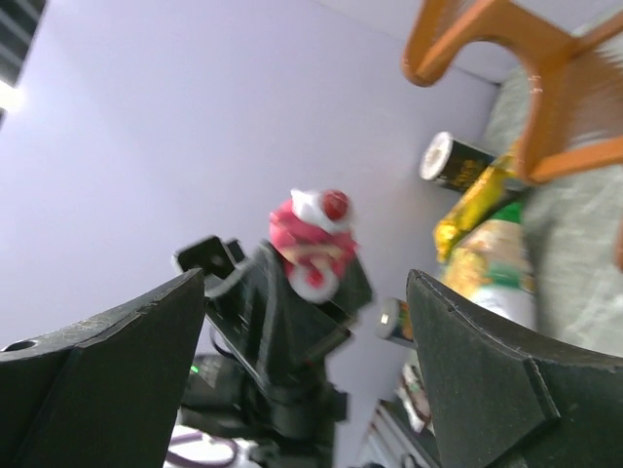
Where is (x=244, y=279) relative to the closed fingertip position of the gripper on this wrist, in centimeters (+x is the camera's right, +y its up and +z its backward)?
(-3.7, -0.9, -7.0)

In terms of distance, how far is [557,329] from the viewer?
1.475 feet

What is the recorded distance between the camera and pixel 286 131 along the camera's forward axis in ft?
2.515

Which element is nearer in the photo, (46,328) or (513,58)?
(46,328)

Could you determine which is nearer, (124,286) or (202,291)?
(202,291)

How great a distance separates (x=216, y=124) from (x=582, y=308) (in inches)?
26.03

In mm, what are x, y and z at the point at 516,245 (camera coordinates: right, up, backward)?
(265, -18, -510)

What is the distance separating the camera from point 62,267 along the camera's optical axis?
0.698 meters

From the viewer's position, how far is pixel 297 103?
77.1cm

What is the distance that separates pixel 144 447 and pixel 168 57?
785 mm

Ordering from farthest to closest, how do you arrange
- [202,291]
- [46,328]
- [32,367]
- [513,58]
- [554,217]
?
[513,58] → [46,328] → [554,217] → [202,291] → [32,367]

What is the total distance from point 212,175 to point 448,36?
55.2 cm

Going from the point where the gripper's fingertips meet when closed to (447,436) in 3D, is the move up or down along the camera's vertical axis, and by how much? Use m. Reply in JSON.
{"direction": "down", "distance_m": 0.036}

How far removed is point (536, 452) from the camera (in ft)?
0.211

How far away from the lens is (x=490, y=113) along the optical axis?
33.10 inches

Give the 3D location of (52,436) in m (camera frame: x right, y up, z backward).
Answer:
(-0.047, -0.036, -0.066)

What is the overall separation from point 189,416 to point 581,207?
1.669ft

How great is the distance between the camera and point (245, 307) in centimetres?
23.5

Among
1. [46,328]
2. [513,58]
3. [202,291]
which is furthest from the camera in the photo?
[513,58]

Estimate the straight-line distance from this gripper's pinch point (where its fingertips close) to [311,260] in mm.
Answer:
27

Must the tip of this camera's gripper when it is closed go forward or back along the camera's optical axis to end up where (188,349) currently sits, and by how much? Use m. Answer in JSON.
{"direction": "back", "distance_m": 0.021}

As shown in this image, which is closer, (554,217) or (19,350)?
(19,350)

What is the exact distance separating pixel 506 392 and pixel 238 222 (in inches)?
27.86

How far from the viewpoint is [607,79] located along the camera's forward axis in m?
0.313

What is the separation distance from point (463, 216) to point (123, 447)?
0.593 metres

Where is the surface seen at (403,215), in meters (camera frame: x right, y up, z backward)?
(0.177, 0.034, -0.802)

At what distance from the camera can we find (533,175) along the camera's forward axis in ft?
1.110
